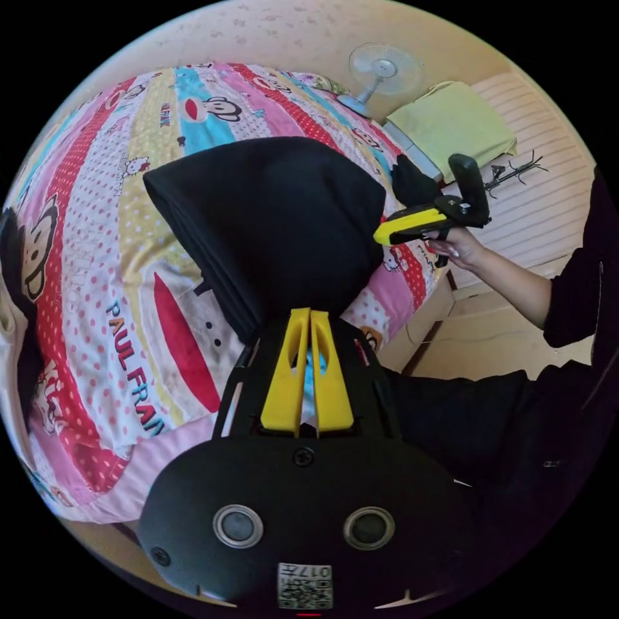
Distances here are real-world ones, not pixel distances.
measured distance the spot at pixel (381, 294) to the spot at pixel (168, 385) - 32.5 cm
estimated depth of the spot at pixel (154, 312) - 15.5 cm
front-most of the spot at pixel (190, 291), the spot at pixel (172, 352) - the spot at pixel (172, 352)
